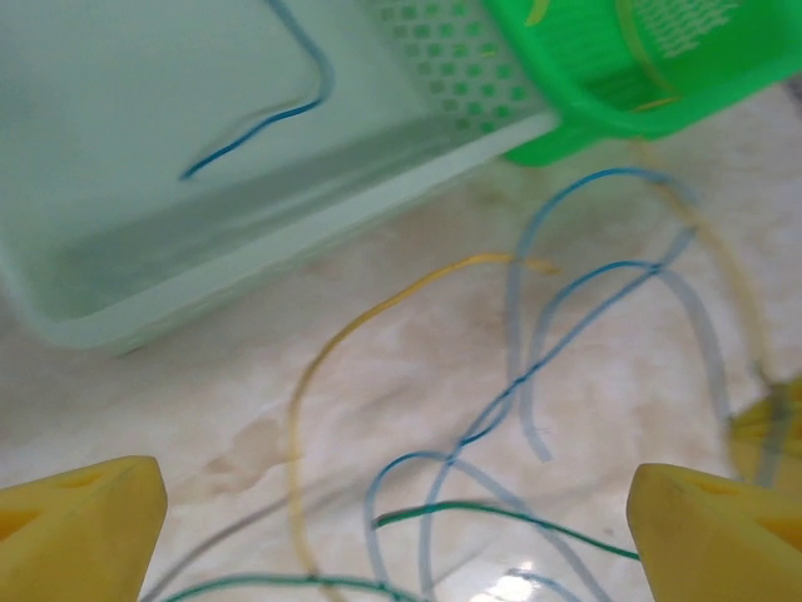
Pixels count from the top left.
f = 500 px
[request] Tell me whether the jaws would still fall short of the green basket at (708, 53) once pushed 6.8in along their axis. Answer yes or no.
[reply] Yes.
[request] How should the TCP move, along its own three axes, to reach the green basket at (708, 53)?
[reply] Move 9.5in to the right, 3.2in up and 14.2in forward.
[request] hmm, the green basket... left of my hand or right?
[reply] Right, as far as I can tell.
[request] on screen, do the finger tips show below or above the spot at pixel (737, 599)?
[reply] The finger tips appear above the spot at pixel (737, 599) in the camera image.
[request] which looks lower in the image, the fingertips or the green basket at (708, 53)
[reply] In the image, the fingertips appear lower than the green basket at (708, 53).
